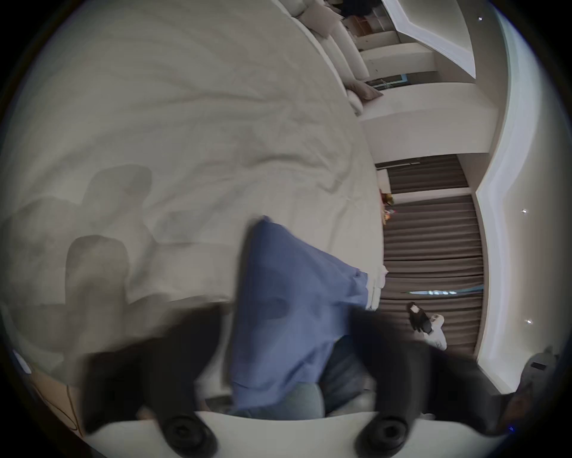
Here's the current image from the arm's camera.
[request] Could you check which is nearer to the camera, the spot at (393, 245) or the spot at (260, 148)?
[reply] spot at (260, 148)
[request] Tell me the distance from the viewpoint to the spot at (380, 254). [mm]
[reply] 941
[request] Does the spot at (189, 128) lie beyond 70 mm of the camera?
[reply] Yes.
